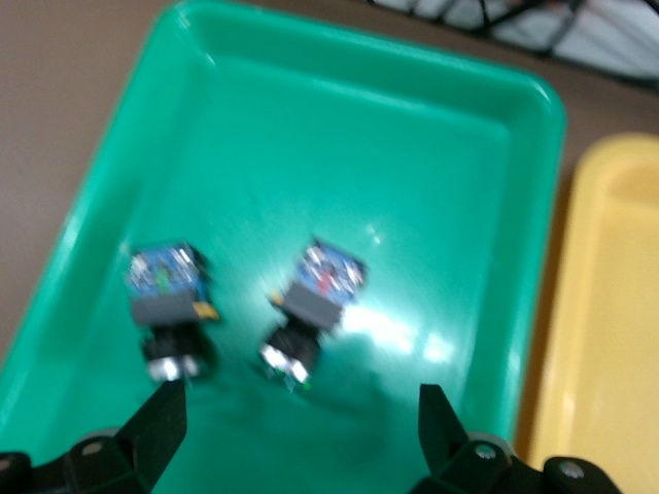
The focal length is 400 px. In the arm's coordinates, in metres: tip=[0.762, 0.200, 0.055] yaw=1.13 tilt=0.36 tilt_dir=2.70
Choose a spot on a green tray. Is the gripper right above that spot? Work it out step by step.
Green tray: at (269, 131)
Going straight down, the gripper lands at: (312, 382)
Gap right in the picture ~ -0.026 m
Gap up in the picture ~ 0.153 m
Picture right, in the arm's axes = (cos(yaw), sin(yaw)) = (cos(1.13), sin(1.13)) = (0.427, 0.904)
Picture up, in the arm's axes = (-sin(yaw), cos(yaw)) = (-0.904, 0.427)
Move = gap right * picture right + gap up * picture up = -0.026 * (0.427, 0.904) + 0.153 * (-0.904, 0.427) = (-0.149, 0.042) m
New position = tip + move = (0.762, 0.200) + (-0.149, 0.042) = (0.613, 0.242) m
Length of the move = sqrt((-0.149)**2 + 0.042**2) = 0.155 m
Lined up (within 0.02 m)? 0.155 >= 0.02, so no
